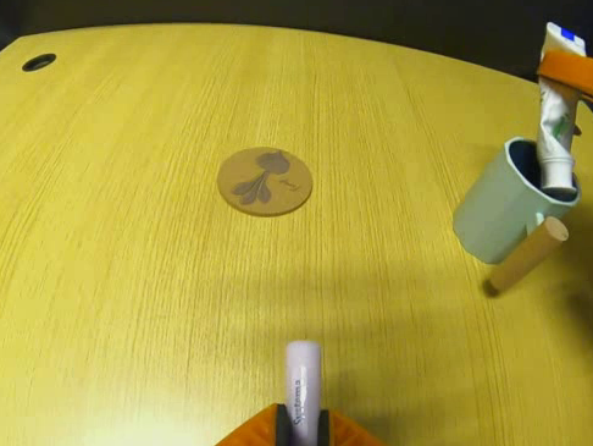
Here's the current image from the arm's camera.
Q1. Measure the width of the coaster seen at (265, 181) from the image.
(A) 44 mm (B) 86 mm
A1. (B)

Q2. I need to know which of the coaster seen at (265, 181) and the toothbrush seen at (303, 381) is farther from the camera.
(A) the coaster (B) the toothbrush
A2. (A)

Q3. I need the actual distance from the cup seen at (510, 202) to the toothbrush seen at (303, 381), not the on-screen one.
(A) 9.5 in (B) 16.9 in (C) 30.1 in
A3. (A)

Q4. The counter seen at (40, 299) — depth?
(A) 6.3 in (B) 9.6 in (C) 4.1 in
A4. (B)

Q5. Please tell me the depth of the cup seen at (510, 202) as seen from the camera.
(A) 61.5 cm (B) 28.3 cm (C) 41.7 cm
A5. (B)

